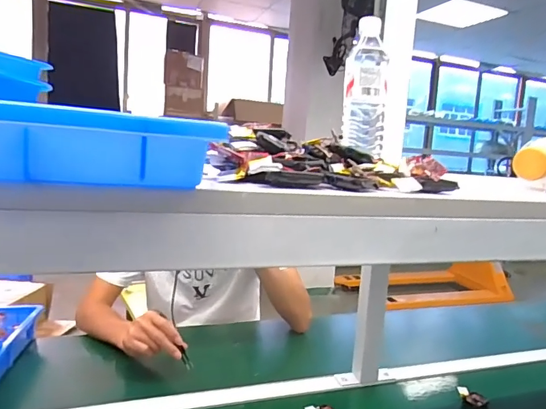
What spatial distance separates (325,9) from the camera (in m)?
2.44

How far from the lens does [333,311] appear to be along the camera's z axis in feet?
8.28

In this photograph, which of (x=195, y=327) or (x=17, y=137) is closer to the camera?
(x=17, y=137)

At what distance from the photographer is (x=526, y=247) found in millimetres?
390

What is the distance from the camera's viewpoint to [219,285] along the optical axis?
1.11 metres

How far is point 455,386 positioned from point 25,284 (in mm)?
2034

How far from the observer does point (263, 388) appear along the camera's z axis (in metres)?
0.83

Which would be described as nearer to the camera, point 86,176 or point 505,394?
point 86,176

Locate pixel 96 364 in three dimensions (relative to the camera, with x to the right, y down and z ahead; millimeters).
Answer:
(-333, 304, 862)

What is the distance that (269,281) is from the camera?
0.97 meters

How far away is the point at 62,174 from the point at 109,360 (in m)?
0.71

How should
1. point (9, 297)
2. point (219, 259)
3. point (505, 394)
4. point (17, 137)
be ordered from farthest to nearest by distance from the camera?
point (9, 297) → point (505, 394) → point (219, 259) → point (17, 137)

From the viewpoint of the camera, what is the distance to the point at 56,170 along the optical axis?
25.9cm

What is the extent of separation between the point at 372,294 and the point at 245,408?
454mm

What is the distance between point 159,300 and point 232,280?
7.18 inches

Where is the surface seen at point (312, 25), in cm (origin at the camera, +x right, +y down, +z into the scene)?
(23.4, -104.9, 254.7)

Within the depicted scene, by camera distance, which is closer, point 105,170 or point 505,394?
point 105,170

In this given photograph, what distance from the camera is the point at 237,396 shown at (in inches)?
32.27

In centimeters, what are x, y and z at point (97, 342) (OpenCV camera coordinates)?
(-36.1, 28.6, 93.8)

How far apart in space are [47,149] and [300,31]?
2585 millimetres

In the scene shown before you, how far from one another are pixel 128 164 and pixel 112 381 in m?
0.70

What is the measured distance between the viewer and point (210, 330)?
1.12 m

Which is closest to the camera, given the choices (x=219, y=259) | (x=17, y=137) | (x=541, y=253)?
(x=17, y=137)
